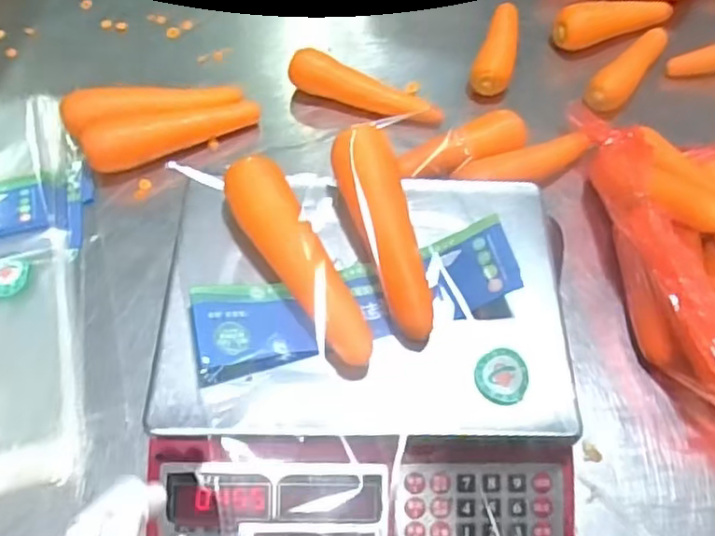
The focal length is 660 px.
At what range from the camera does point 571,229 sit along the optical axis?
67.5 centimetres

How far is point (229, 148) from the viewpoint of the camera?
71.2 cm

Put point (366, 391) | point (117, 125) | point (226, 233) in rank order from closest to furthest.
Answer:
point (366, 391)
point (226, 233)
point (117, 125)

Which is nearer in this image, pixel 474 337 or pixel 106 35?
pixel 474 337

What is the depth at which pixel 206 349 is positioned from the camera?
17.72 inches

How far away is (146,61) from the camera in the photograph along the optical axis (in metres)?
0.78

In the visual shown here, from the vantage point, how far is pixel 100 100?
2.197 feet

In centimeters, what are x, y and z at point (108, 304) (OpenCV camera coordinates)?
(-22.7, 3.4, 60.2)

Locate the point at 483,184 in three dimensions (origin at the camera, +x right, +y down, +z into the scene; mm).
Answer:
(106, -70, 554)

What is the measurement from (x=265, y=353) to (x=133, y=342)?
17.8cm

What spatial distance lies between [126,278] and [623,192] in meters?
0.47

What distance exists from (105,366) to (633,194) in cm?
49.5

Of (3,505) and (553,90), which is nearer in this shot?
(3,505)

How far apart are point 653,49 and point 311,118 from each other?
40.5 cm

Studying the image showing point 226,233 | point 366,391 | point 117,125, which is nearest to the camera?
point 366,391

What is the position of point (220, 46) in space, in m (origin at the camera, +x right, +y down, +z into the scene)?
(-0.164, -0.265, 0.789)

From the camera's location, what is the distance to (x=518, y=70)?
789 mm

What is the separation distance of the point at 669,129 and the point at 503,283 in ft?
1.51

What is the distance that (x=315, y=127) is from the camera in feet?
2.40

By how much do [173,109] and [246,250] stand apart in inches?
10.05

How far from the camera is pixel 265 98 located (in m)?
0.75

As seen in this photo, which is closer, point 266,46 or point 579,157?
point 579,157

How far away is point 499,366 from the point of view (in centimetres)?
46.1
